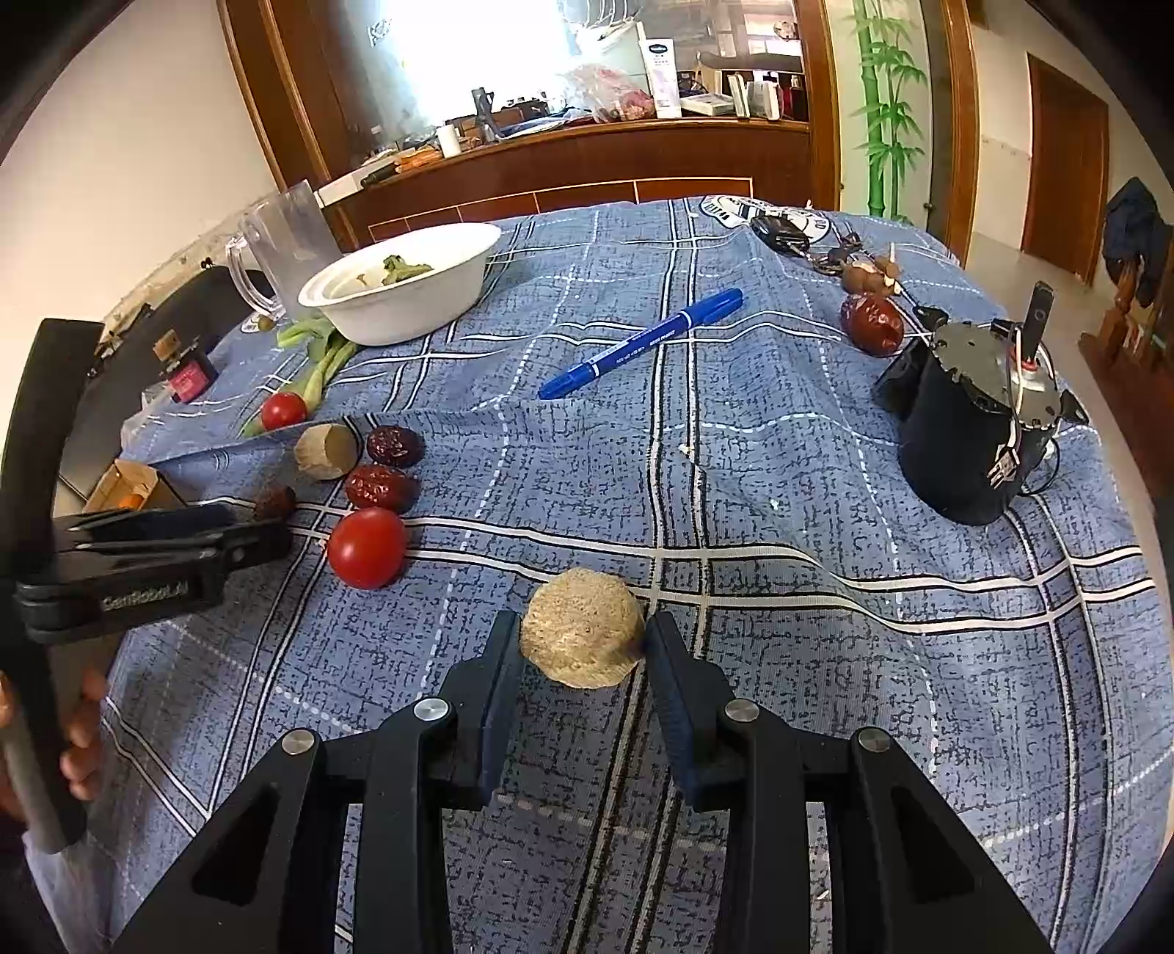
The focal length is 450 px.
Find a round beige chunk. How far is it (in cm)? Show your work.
Pixel: (585, 624)
Edges: (568, 685), (599, 572)
Size in pixels = sqrt((599 - 568)**2 + (685 - 572)**2) = 117 px
True size ~ 3.1 cm
Depth = focal length * true size / size in pixels = 450 * 3.1 / 117 = 11.9 cm
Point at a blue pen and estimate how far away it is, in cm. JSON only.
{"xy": [711, 310], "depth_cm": 22.6}
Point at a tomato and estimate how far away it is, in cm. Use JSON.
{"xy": [368, 541], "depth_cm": 14.7}
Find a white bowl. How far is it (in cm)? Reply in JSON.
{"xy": [373, 312], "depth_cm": 24.6}
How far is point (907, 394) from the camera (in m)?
0.14
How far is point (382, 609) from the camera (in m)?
0.15
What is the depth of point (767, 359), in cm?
19.2
